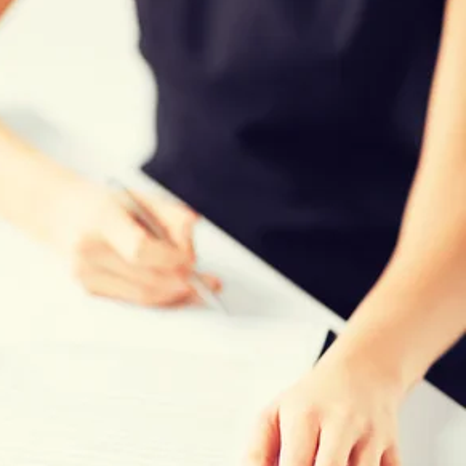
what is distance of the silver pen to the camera 1.30 m.
